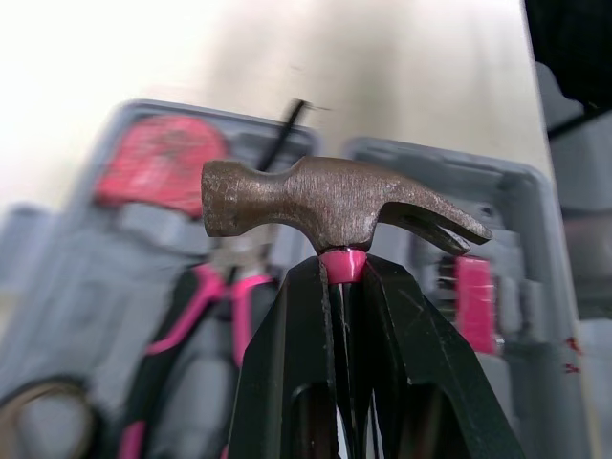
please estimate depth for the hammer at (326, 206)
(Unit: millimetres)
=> ~94 mm
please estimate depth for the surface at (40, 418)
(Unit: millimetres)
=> ~148 mm
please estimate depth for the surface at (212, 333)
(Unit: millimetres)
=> ~166 mm
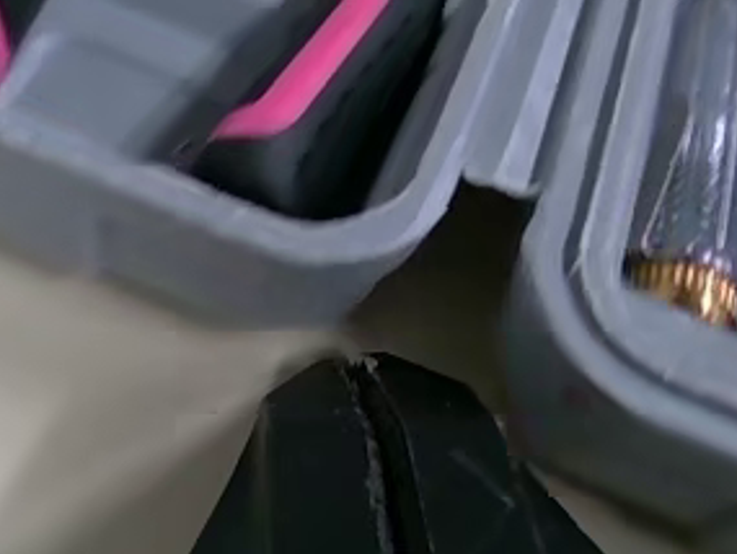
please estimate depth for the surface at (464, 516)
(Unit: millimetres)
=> ~69 mm
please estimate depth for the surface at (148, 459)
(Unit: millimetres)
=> ~88 mm
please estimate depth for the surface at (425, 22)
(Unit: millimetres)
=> ~110 mm
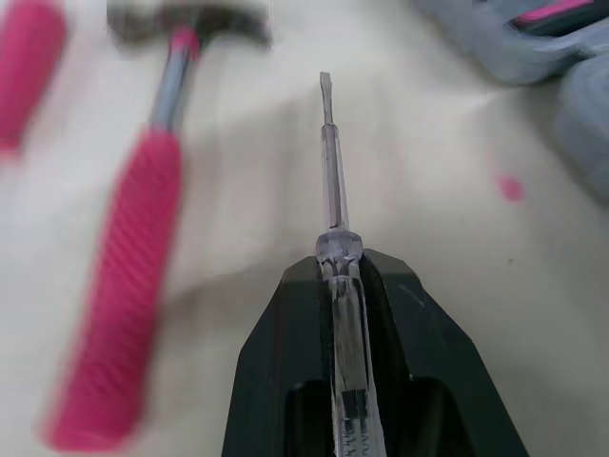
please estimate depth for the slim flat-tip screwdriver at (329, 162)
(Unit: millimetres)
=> ~113 mm
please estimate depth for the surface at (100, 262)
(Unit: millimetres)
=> ~112 mm
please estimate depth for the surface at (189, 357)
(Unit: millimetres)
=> ~105 mm
